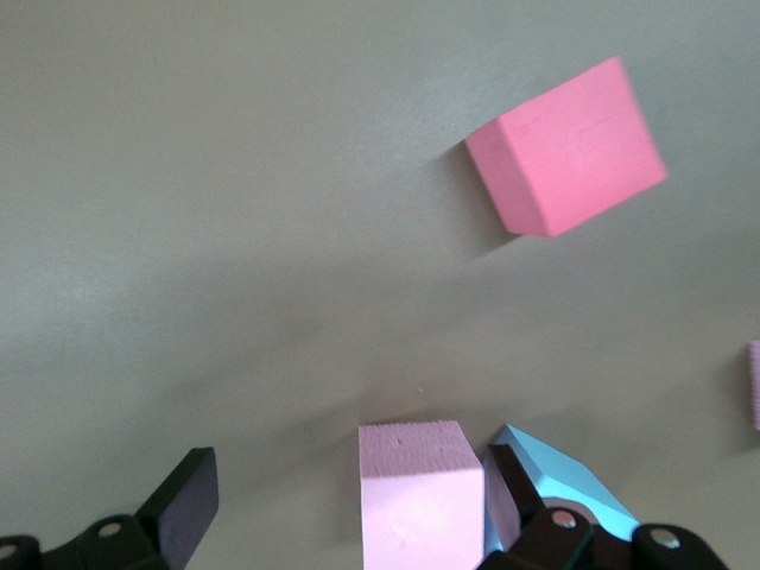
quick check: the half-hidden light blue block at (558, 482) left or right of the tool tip Right.
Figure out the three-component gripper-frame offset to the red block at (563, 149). Right 9 cm, up 12 cm, forward 5 cm.
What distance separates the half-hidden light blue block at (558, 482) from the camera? About 23 cm.
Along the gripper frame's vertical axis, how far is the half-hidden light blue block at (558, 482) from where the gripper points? Down 5 cm.
